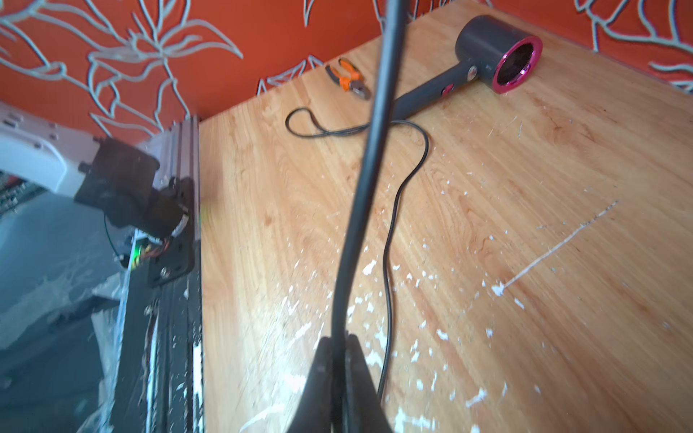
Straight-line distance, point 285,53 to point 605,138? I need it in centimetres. 61.2
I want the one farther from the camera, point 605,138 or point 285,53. point 285,53
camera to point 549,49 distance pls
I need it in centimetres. 43.0
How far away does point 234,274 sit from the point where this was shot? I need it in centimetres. 34.7
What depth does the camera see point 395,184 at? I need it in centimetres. 36.1
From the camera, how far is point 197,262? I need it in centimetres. 37.6
